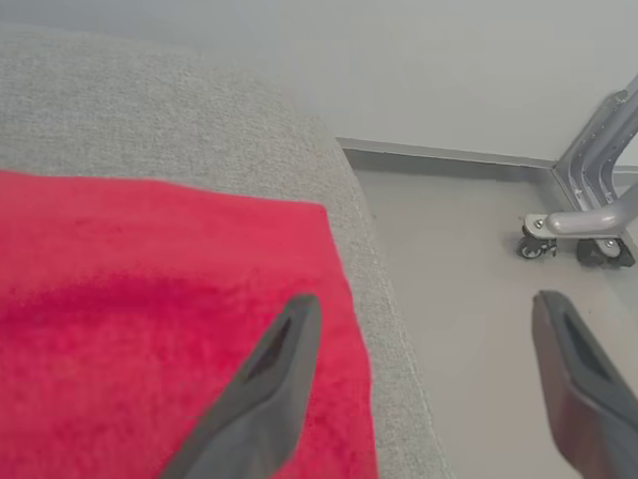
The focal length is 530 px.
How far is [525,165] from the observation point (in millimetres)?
879

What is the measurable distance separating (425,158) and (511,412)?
439mm

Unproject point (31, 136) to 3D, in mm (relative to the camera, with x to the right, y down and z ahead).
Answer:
(-124, -45, 257)

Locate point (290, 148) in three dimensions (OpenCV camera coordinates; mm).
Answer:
(-16, -51, 308)

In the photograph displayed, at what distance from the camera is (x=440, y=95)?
0.734 m

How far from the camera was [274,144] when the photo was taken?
0.305m

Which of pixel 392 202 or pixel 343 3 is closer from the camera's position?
pixel 343 3

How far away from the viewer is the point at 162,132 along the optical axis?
284 mm

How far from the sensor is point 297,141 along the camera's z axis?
0.314 metres

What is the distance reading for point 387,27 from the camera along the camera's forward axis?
63.6cm

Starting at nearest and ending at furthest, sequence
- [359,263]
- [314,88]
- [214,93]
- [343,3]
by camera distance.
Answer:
[359,263], [214,93], [343,3], [314,88]

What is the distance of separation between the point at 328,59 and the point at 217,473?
2.104 feet

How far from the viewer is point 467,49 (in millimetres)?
678

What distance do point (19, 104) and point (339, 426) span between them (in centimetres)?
21.1

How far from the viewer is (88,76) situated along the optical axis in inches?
11.92

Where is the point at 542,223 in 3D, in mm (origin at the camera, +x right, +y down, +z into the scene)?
(338, -25, 766)

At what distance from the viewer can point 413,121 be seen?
0.762 meters

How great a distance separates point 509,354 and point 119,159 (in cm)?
55.8

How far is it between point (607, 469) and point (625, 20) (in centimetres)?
79.3

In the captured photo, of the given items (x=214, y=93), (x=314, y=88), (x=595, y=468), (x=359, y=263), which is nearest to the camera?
(x=595, y=468)

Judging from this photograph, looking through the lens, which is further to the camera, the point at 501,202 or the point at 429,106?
the point at 501,202

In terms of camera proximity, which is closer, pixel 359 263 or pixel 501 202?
pixel 359 263

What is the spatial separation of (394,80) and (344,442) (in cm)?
60.3
